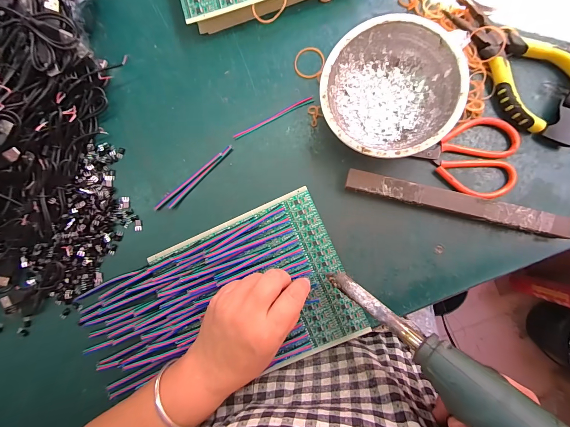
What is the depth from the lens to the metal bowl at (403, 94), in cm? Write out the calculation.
Opposite edges: (319, 85), (469, 85)
Actual size across the line of sight ≈ 14.7 cm
Size in pixels = 469 − 319 = 150 px
Focal length ≈ 280 px
Distance from the camera = focal length × actual size ÷ size in pixels = 280 × 14.7 ÷ 150 = 27.4 cm
